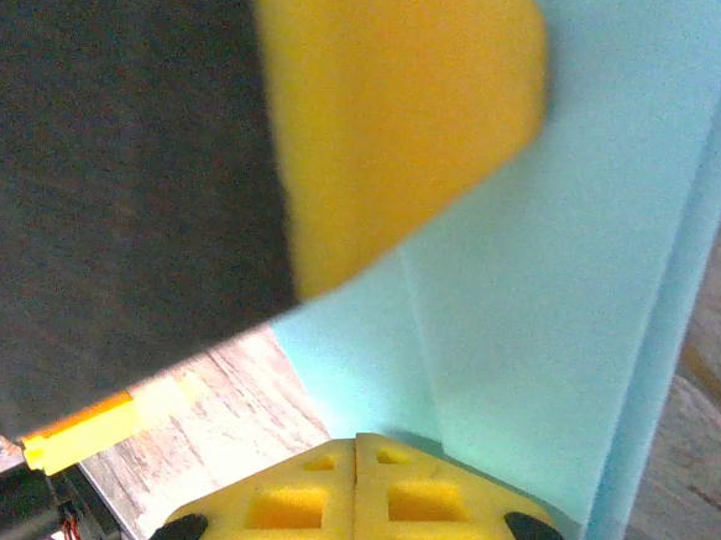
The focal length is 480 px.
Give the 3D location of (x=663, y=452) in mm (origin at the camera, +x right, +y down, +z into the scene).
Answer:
(42, 25, 67)

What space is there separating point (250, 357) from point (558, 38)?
10.8 cm

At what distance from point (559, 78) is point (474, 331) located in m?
0.036

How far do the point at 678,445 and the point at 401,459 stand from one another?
4.0 cm

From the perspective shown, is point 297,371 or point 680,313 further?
point 297,371

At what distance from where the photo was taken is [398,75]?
40 mm

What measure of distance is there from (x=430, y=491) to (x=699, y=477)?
36mm

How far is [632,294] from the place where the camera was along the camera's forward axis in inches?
2.54

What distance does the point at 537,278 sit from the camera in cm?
7.3

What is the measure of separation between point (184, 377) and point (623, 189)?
155 mm

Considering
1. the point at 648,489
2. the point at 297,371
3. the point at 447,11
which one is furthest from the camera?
the point at 297,371

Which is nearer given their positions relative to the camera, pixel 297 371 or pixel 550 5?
pixel 550 5

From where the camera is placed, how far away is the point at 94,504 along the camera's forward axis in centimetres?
33.1

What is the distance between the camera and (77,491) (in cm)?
34.0

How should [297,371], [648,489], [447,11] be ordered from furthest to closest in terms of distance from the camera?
[297,371] > [648,489] > [447,11]

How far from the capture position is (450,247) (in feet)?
0.229

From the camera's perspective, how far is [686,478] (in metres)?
0.066

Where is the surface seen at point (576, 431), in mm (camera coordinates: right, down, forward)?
(33, 25, 74)

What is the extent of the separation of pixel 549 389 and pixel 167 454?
0.186 meters

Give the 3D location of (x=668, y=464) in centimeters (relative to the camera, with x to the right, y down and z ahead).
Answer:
(4.3, 2.7, 6.7)

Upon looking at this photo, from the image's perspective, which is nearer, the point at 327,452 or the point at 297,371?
the point at 327,452

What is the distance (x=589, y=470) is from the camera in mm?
75

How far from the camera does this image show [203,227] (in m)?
0.039
